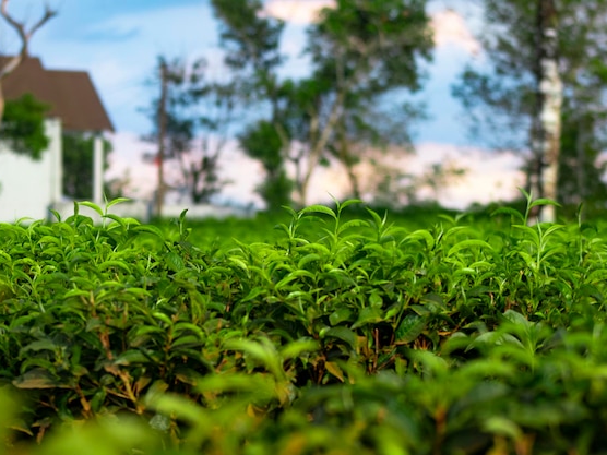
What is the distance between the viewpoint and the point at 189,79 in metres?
50.9

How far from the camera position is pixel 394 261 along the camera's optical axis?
113 inches

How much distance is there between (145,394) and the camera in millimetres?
2379

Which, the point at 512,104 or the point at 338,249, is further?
the point at 512,104

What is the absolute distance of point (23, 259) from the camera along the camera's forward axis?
3.19 metres

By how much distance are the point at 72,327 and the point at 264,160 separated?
46.4 meters

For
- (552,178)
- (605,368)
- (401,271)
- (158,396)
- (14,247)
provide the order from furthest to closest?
(552,178)
(14,247)
(401,271)
(158,396)
(605,368)

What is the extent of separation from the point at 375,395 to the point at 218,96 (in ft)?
161

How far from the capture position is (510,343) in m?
2.37

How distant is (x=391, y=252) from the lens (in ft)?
9.49

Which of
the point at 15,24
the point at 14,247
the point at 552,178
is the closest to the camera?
the point at 14,247

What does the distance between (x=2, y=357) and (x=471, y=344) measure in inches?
60.3

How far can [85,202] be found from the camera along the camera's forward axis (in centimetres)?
307

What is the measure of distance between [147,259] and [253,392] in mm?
1315

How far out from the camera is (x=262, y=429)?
5.32ft

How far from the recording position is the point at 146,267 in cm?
316

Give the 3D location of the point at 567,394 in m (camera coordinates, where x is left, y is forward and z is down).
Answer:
(-0.55, 1.72, 0.35)

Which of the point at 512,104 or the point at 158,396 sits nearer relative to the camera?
the point at 158,396

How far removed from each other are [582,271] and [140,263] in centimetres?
166

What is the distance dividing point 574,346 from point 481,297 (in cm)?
72

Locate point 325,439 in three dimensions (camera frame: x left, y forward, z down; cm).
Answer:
(-4, 143, 37)

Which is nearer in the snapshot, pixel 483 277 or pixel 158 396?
pixel 158 396

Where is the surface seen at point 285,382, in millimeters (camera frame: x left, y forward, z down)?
(49, 2238, 425)
